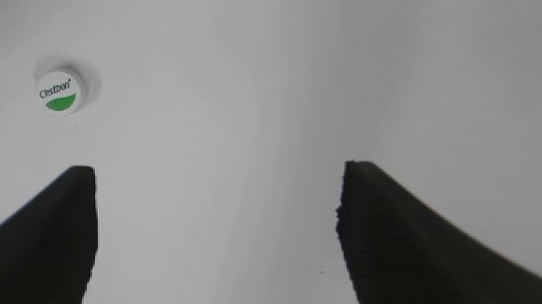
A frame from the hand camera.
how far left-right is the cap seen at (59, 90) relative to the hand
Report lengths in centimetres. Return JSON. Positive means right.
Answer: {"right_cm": -10.1}
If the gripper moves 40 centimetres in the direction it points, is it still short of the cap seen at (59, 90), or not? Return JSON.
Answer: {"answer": false}
